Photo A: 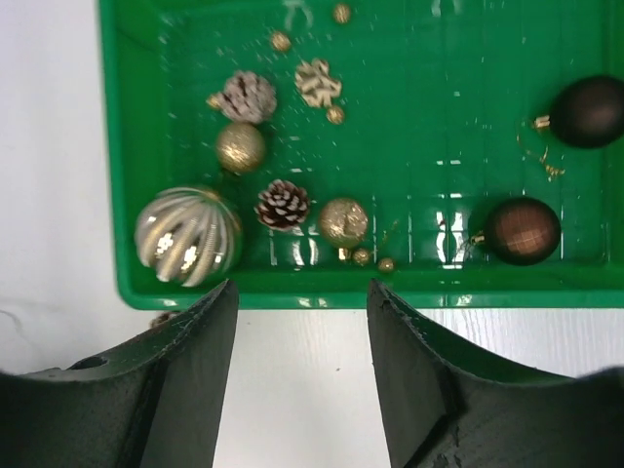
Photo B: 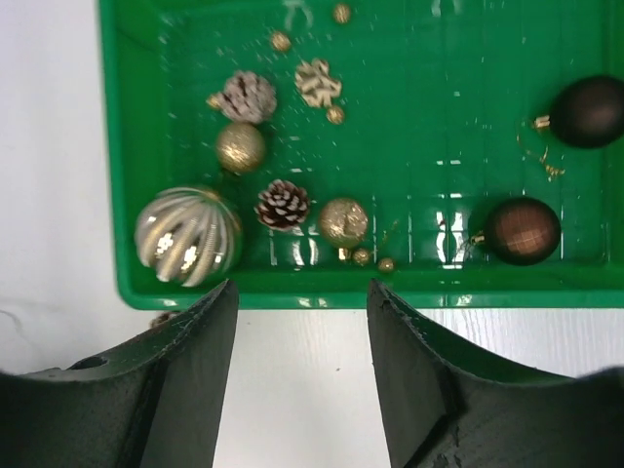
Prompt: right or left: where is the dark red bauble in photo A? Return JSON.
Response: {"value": "right"}

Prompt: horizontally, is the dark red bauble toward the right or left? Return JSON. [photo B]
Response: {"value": "right"}

